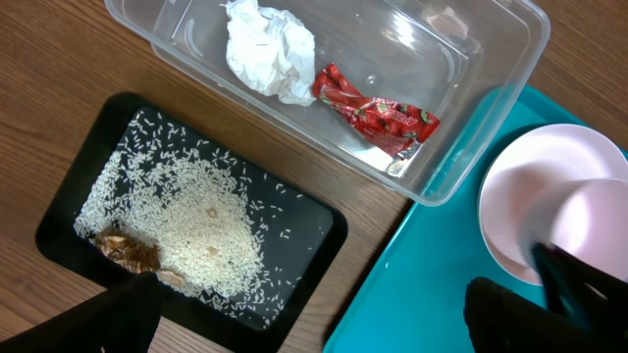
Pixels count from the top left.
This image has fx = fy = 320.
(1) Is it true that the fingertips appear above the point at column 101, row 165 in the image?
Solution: no
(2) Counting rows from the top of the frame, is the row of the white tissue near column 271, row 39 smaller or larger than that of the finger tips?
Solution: smaller
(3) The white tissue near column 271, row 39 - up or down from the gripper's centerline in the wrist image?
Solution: up
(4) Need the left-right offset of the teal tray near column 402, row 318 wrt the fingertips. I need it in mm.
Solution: right: 104 mm
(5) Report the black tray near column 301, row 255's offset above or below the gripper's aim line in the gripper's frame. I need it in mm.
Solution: down: 169 mm
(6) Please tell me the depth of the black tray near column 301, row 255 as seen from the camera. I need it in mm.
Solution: approx. 365 mm
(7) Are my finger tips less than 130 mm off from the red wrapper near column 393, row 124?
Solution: no
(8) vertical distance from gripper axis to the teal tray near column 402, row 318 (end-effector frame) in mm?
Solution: down: 246 mm
